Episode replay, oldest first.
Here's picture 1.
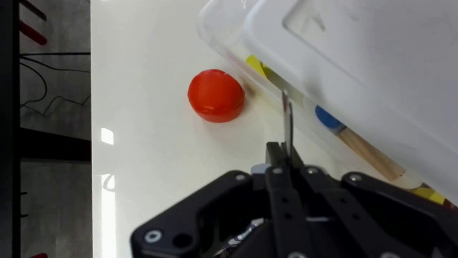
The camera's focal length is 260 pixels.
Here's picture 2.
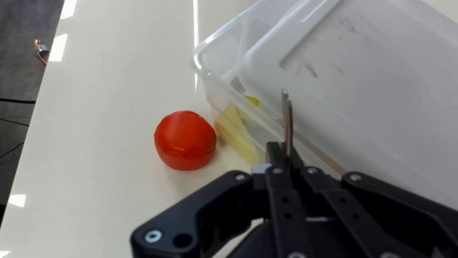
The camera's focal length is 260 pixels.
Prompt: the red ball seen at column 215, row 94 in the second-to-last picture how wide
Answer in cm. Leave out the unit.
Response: 6.1

